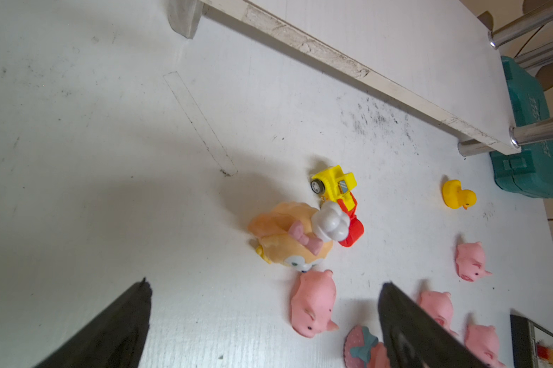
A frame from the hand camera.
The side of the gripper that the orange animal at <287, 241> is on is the right.
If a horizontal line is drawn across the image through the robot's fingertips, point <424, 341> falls below it.
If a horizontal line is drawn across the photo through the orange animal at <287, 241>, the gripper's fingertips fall below it.
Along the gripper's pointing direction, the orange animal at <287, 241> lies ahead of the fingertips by 4.7 cm.
